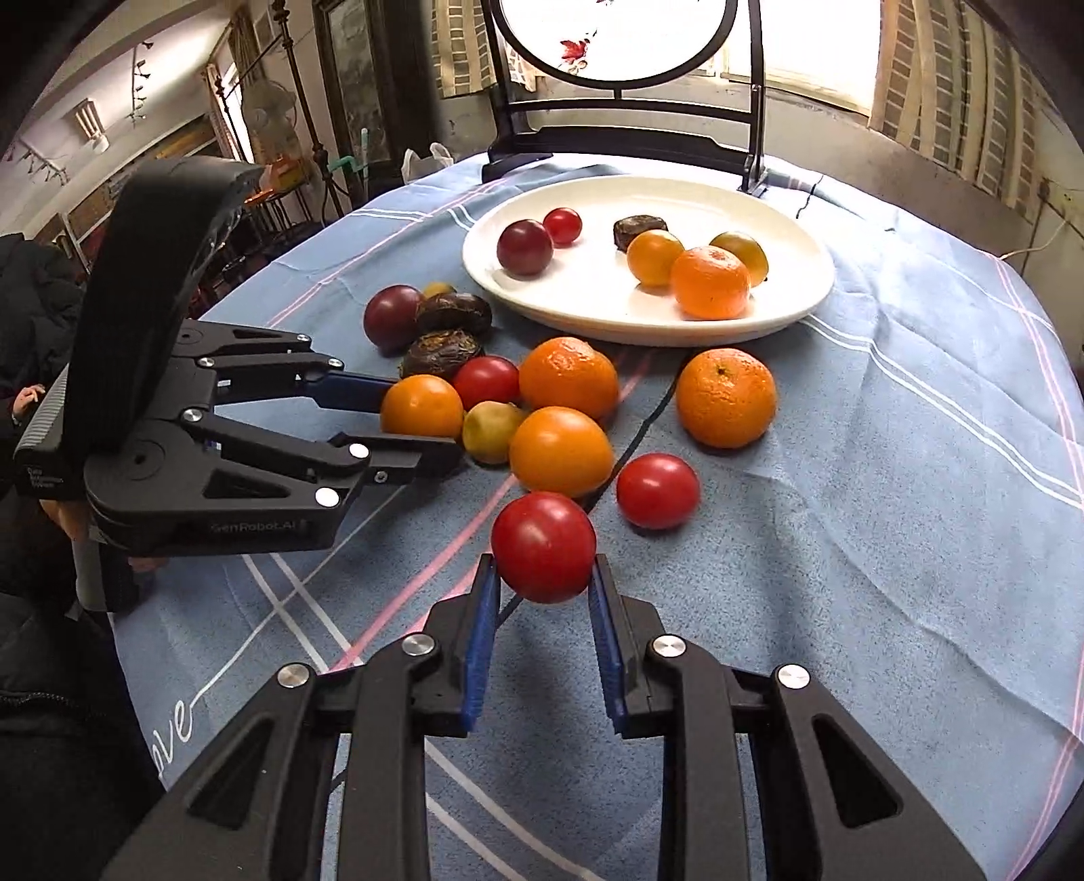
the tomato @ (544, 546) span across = 30 mm
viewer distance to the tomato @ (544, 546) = 108 mm
